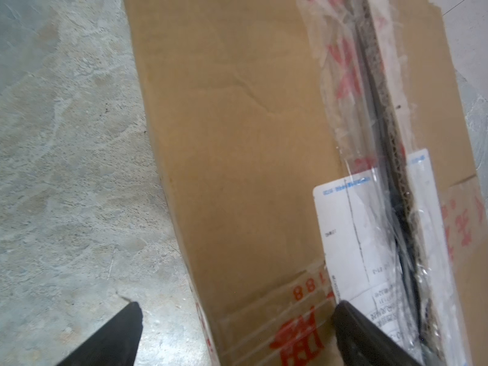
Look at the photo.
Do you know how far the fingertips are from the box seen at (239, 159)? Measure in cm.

Close to 6.6 cm.

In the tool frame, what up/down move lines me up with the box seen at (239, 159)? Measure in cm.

Move 6.4 cm up.

